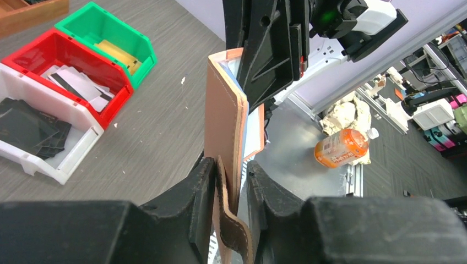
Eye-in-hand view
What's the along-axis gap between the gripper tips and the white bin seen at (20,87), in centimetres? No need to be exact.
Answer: 23 centimetres
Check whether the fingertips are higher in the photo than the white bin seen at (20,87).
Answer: no
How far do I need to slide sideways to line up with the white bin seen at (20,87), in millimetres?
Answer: 355 millimetres to the left
